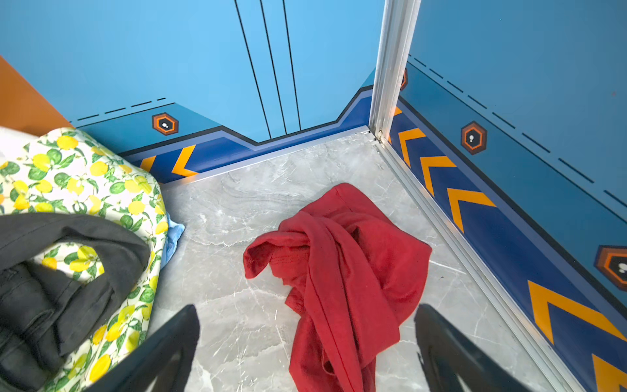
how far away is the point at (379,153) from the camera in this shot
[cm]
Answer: ~48.7 cm
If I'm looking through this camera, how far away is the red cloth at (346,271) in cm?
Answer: ~24.4 cm
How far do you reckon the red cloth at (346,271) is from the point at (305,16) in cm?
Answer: ~38.1 cm
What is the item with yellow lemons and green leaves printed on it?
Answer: It is a piece of white fabric with a lemon print.
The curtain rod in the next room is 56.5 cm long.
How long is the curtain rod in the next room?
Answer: The curtain rod is 56.5 cm long.
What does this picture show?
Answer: A crumpled red cloth and other fabrics lie on a grey marble-patterned surface with blue panels behind it, and dark gripper fingers show at the bottom edge.
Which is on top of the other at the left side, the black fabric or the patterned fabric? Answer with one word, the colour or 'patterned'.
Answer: Black
